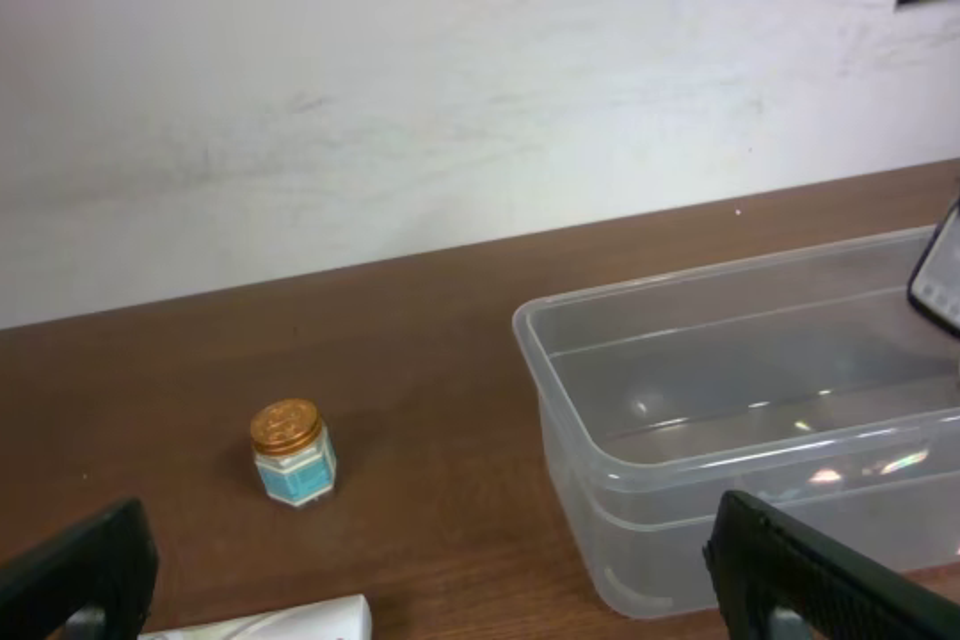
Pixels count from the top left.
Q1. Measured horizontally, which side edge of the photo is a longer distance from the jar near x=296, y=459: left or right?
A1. right

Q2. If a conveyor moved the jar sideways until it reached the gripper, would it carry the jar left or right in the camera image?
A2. right

